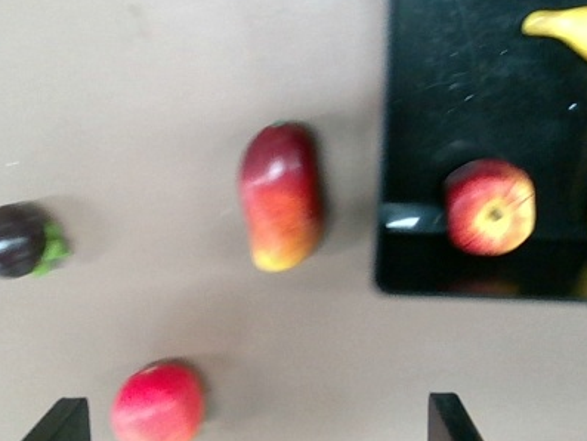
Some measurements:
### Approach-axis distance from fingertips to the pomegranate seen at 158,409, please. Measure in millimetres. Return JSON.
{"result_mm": 317}

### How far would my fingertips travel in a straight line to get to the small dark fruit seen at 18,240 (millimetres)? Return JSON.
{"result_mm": 378}

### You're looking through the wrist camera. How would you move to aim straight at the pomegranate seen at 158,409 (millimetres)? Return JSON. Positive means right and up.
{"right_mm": -111, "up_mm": -154}

